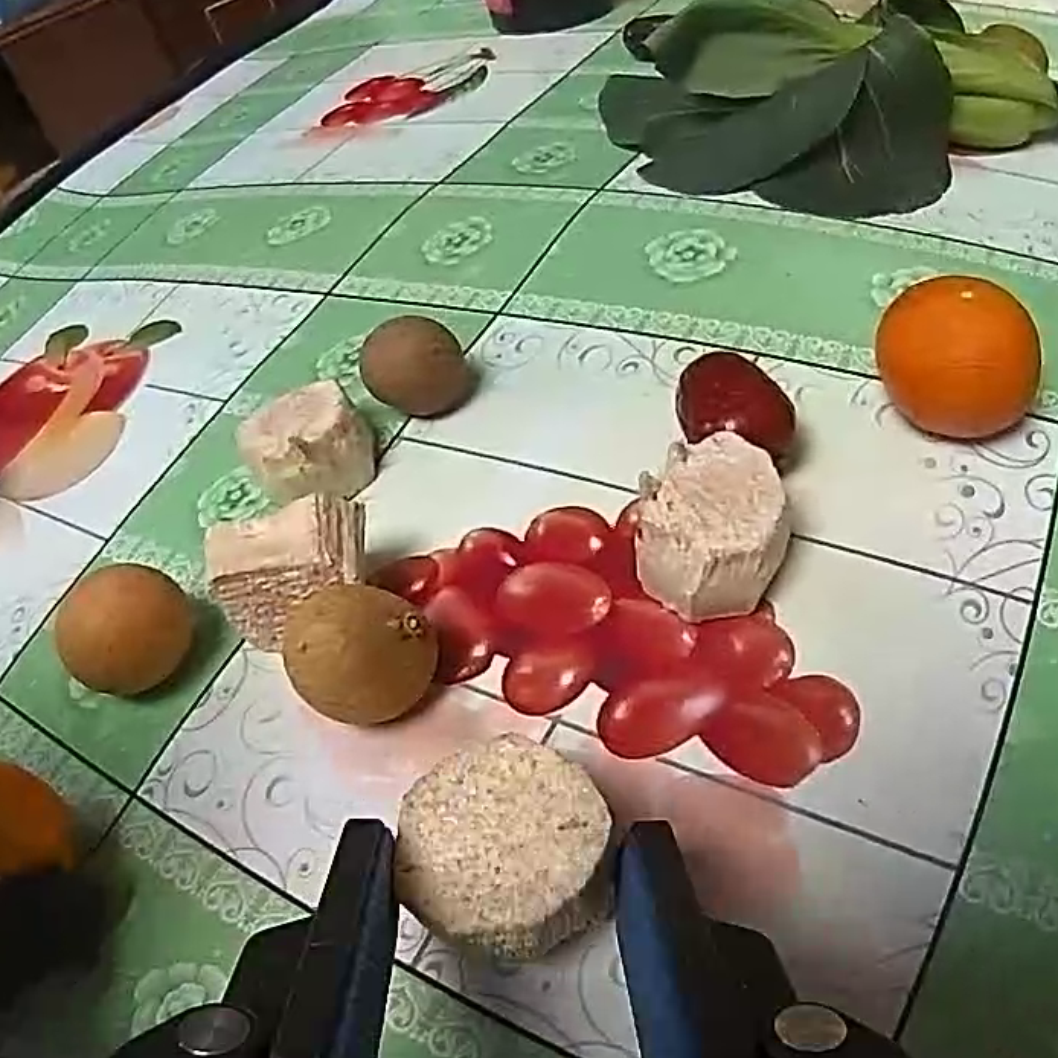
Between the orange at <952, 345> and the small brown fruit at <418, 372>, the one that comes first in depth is the orange.
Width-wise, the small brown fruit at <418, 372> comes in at 22mm.
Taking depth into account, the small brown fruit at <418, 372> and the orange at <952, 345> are 110mm apart.
